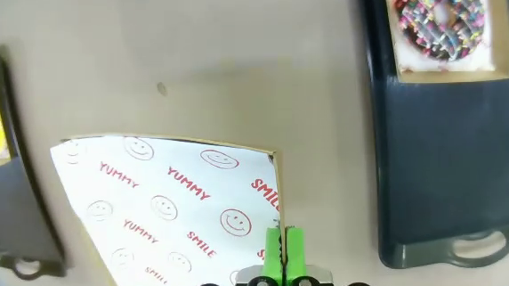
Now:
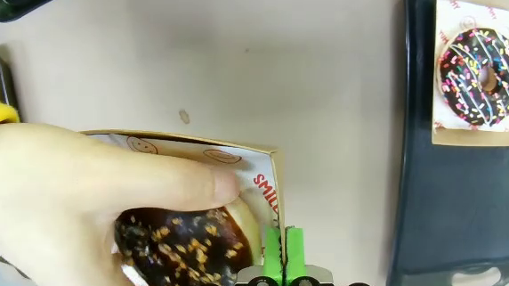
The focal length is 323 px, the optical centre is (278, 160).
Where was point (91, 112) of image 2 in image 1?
[77, 97]
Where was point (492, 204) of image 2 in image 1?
[481, 156]
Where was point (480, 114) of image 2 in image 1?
[442, 47]
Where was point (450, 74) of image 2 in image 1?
[404, 11]
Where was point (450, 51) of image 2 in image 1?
out of view
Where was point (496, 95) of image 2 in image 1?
[455, 28]
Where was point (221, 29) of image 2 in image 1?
[190, 4]
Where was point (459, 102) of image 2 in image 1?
[418, 36]
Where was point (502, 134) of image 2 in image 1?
[474, 73]
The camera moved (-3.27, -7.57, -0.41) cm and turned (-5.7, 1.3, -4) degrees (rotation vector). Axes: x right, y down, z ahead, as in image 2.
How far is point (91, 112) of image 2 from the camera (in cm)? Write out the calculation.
Same point in image 1: (77, 97)
Lens distortion: too large to triangulate
Depth by eye ≈ 34.2 cm
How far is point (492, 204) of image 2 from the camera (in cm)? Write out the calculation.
Same point in image 1: (481, 156)
Lens distortion: too large to triangulate
Depth by eye ≈ 33.9 cm
